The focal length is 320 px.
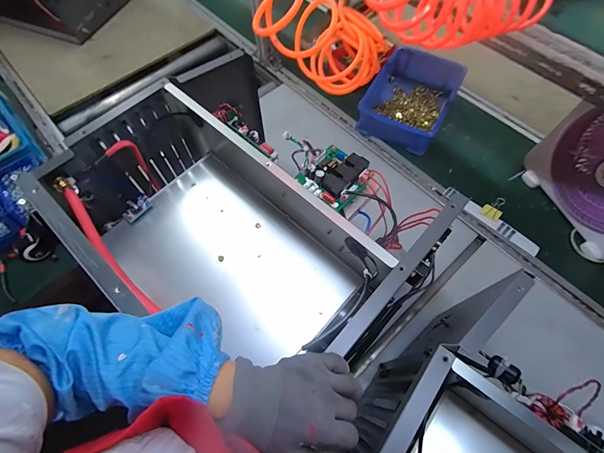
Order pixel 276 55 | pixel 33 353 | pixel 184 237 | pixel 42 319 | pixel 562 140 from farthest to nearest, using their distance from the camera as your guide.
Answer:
pixel 276 55, pixel 562 140, pixel 184 237, pixel 42 319, pixel 33 353

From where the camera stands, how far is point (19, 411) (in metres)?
0.239

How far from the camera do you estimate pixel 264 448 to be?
28.9 centimetres

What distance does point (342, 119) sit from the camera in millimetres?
951

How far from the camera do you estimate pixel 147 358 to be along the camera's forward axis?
1.023 ft

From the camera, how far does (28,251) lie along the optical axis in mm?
474

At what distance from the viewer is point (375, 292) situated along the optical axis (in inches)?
15.28

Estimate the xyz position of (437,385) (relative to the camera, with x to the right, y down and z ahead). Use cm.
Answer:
(14.5, 17.0, 34.0)

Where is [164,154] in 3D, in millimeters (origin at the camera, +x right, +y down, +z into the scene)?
(-284, -150, 658)

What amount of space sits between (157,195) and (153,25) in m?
0.918

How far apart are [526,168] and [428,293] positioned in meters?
0.436

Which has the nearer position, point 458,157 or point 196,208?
point 196,208

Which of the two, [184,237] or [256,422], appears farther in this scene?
[184,237]

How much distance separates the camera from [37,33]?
3.736ft

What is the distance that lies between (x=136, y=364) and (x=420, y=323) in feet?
1.865

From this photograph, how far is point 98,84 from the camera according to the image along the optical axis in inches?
40.21

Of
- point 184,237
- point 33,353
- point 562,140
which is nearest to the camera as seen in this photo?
point 33,353

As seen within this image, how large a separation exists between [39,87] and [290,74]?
77.7cm

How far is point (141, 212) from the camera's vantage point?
0.610m

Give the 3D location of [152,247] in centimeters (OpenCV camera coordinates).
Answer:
(-29.4, 4.2, 62.8)

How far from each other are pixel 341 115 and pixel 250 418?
2.812 ft

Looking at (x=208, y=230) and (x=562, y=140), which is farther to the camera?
(x=562, y=140)

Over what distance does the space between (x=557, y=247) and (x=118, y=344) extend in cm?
91.8
